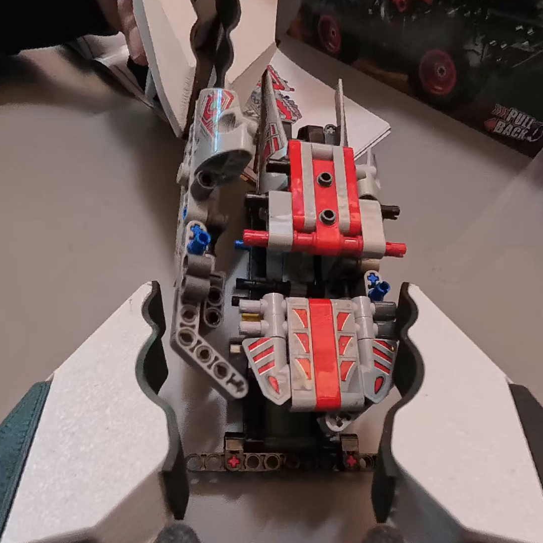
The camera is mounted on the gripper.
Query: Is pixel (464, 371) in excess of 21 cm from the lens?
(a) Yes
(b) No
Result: b
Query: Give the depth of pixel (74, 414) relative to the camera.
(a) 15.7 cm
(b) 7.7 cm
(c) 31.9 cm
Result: b
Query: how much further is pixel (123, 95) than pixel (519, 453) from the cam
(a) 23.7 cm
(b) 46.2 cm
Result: a
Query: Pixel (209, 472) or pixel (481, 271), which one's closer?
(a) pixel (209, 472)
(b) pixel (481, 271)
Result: a
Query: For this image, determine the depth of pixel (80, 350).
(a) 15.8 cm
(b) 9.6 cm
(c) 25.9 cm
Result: b
